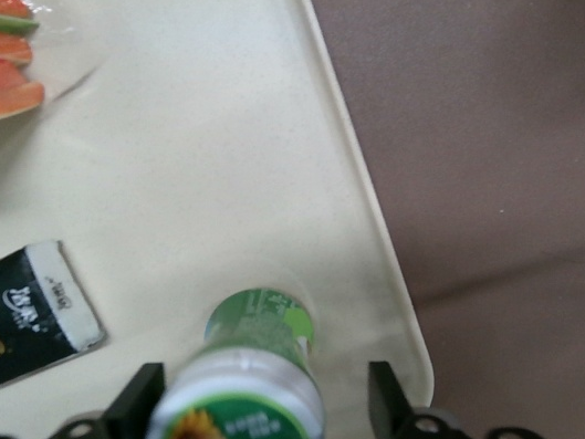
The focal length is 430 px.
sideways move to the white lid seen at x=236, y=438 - left 0.7 cm
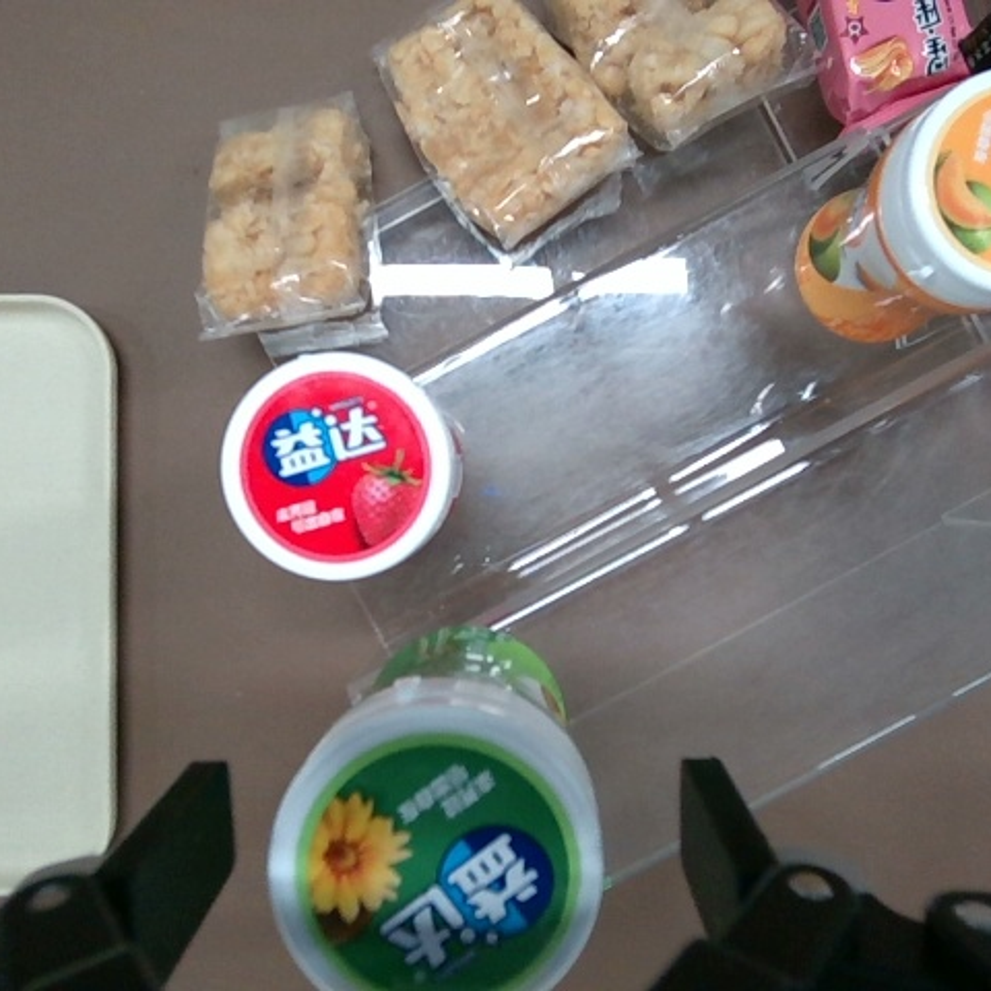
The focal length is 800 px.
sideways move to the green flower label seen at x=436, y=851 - left 0.2 cm
